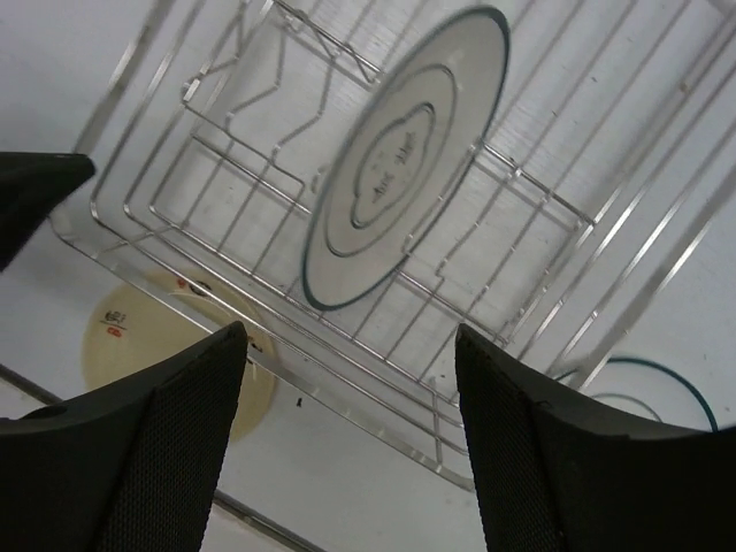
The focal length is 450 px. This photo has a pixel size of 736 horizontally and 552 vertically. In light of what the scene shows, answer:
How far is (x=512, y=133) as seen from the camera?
34.1 cm

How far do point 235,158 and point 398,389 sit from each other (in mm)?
224

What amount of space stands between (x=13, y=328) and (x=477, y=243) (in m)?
0.38

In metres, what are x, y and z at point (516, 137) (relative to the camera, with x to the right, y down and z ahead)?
(0.113, -0.111, 0.341)

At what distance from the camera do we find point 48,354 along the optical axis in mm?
365

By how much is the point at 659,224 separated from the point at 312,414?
319 mm

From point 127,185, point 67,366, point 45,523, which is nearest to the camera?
point 45,523

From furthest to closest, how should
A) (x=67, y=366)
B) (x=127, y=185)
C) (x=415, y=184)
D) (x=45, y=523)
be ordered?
(x=67, y=366) → (x=127, y=185) → (x=415, y=184) → (x=45, y=523)

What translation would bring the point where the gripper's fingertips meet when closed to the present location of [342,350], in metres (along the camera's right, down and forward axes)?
(-0.015, 0.038, 0.219)

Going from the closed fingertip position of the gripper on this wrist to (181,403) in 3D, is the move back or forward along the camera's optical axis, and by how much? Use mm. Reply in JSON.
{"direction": "back", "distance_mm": 52}

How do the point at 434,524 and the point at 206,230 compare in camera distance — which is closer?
the point at 206,230

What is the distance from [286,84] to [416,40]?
101 millimetres

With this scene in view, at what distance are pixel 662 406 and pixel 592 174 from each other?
20.7 cm

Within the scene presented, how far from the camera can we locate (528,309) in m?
0.36

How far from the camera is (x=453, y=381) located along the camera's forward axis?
0.37m

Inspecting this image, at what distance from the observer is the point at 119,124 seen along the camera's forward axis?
1.107 ft

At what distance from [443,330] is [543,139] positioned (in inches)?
6.56

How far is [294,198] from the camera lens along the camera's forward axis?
34.8cm

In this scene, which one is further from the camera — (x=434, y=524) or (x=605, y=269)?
(x=434, y=524)

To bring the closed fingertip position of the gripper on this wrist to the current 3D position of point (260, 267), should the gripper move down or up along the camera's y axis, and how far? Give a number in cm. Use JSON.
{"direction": "up", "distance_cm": 2.9}

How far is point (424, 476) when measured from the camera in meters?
0.39

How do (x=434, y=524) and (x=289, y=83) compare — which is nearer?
(x=289, y=83)

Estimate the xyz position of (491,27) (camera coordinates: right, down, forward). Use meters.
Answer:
(0.062, -0.129, 0.225)

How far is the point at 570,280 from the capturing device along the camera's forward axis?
0.36 metres

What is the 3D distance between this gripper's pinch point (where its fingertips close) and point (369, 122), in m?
0.10

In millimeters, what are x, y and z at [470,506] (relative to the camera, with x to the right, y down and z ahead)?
(90, 196, 392)

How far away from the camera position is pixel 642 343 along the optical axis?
1.214ft
